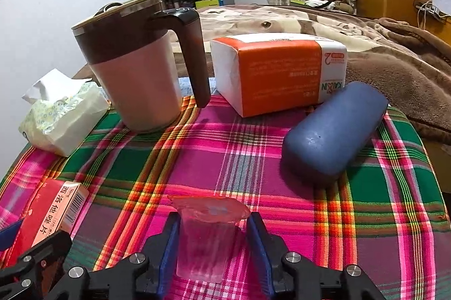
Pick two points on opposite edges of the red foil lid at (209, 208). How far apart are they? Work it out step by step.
True span ≈ 1.6 cm
Opposite edges: (209, 196), (209, 222)
Span in the image = 222 - 196 = 26 px
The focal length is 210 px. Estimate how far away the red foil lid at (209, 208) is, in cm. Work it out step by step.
Distance = focal length × true span / span in the image = 210 × 1.6 / 26 = 12.9 cm
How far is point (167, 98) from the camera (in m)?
0.20
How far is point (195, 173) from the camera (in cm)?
16.5
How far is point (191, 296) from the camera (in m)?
0.10
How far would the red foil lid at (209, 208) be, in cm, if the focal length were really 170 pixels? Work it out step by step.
Distance = focal length × true span / span in the image = 170 × 1.6 / 26 = 10.5 cm
